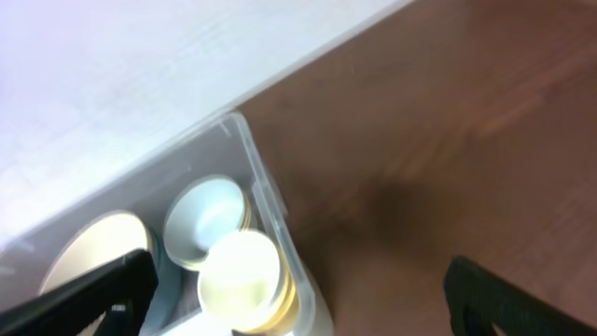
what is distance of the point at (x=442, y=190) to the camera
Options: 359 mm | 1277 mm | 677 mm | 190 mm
359 mm

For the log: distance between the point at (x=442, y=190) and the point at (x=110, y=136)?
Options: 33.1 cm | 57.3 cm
57.3 cm

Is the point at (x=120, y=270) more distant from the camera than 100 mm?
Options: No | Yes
No

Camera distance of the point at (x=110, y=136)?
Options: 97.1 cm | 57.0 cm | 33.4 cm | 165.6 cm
57.0 cm

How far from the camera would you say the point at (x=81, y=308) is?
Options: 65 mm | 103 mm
65 mm

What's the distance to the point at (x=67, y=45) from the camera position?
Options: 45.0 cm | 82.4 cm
45.0 cm

